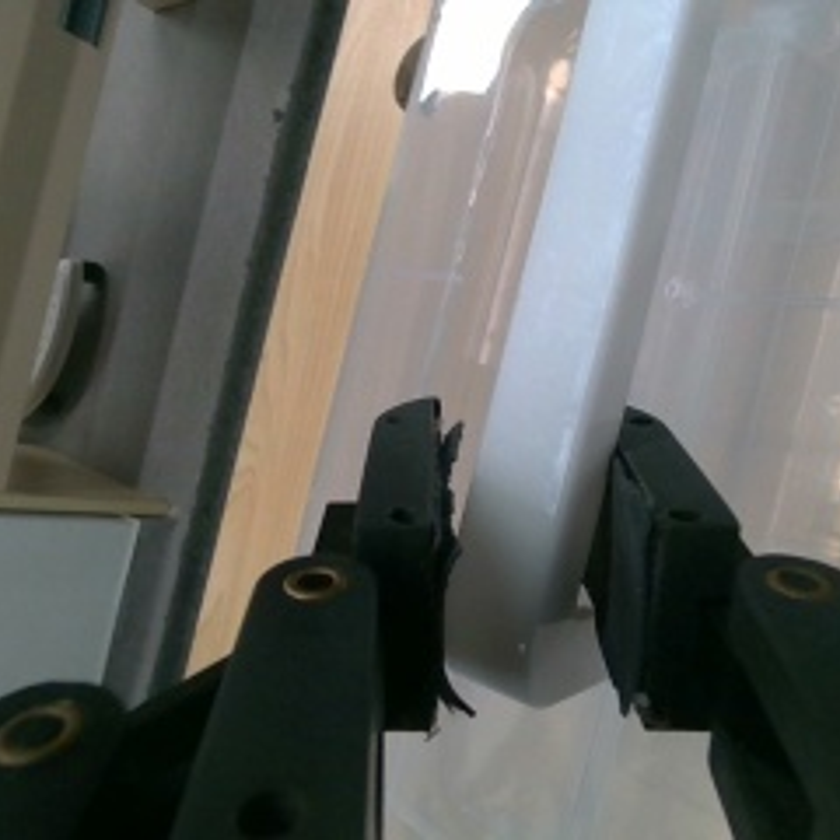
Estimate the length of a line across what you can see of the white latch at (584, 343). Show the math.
Real size ~ 1.8 cm
Edge pixels: (512, 328), (636, 354)
Apparent size = sqrt((636 - 512)**2 + (354 - 328)**2) = 127 px
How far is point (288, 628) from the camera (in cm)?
6.9
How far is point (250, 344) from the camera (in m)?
1.449
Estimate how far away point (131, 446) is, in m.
1.643
